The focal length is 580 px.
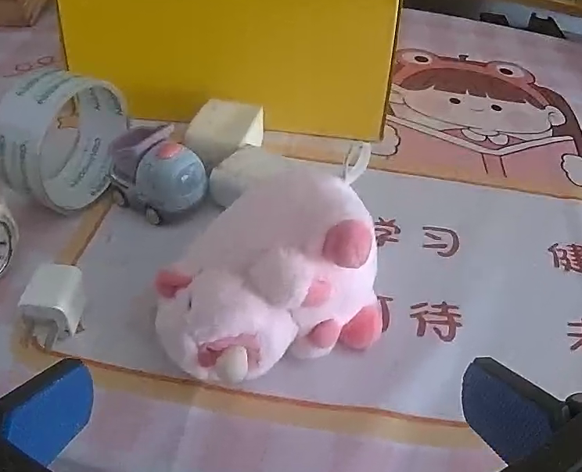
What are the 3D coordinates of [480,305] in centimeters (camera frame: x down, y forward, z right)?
(3.8, 30.1, 10.2)

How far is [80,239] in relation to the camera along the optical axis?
0.325m

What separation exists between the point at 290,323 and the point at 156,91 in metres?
0.236

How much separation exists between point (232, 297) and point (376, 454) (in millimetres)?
91

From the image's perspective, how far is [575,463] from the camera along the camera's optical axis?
0.070m

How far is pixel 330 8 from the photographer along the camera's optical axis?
348mm

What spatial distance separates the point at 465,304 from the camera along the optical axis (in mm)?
302

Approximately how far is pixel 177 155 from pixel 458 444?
212mm

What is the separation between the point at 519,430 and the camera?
10.0cm

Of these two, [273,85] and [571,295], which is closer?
[571,295]

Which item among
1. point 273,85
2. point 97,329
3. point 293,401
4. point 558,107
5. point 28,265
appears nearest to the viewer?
point 293,401

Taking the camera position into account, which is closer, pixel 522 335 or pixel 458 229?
pixel 522 335

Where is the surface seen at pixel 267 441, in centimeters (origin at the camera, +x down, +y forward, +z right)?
(8.8, 23.8, -1.0)

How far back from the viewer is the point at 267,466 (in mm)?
229

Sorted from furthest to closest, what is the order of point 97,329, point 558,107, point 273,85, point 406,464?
1. point 558,107
2. point 273,85
3. point 97,329
4. point 406,464

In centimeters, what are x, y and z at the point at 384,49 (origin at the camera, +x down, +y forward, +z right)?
(-12.1, 36.4, 6.1)

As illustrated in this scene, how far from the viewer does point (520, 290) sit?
310 millimetres

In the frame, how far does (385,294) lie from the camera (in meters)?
0.305

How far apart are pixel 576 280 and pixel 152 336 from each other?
0.791 ft

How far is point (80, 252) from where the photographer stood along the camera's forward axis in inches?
12.49

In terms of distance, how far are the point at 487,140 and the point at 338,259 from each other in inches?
9.85

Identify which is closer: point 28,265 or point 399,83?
point 28,265

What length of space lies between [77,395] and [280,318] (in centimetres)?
12.9
